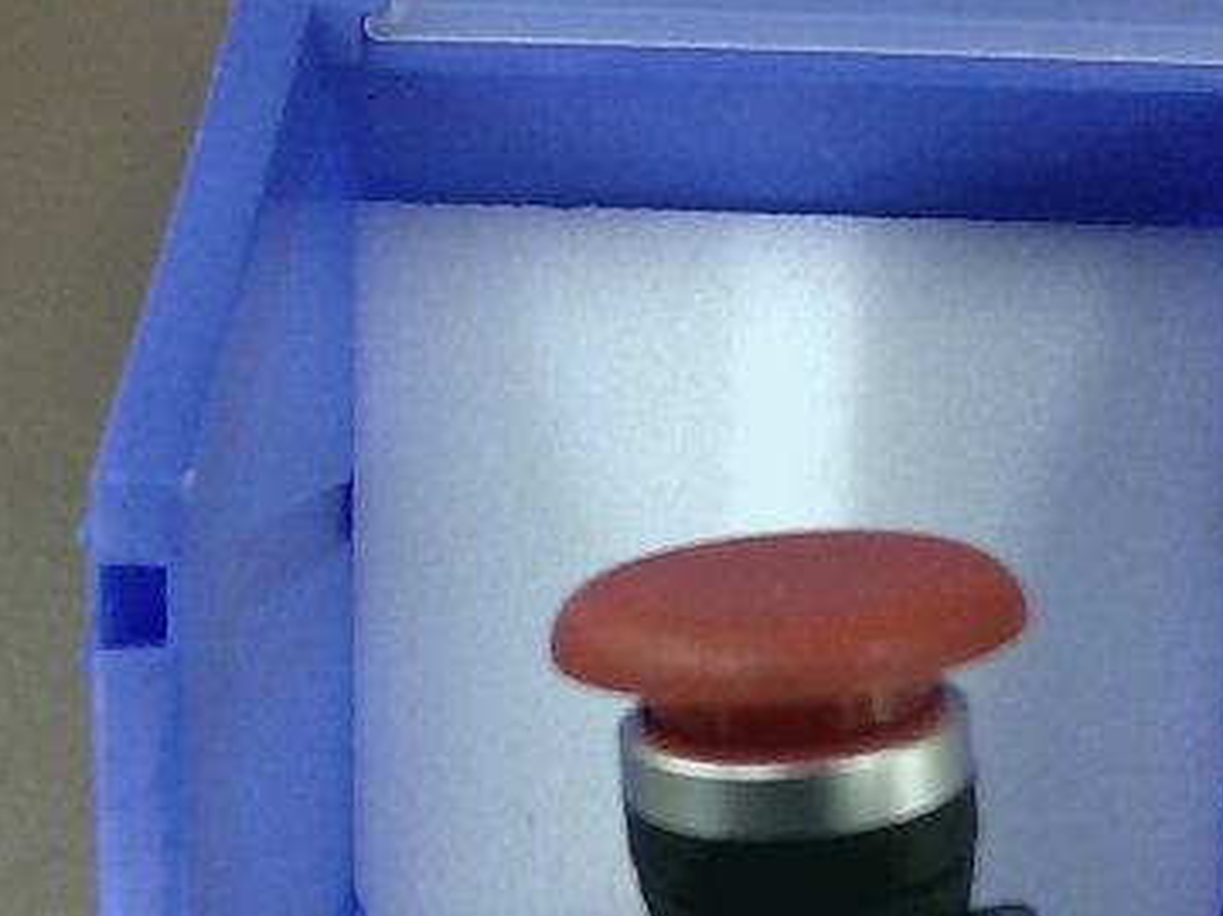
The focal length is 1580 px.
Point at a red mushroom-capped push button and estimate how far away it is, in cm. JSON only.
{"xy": [757, 645], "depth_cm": 14.0}
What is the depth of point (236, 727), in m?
0.22
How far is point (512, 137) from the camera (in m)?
0.28
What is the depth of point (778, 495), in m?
0.31
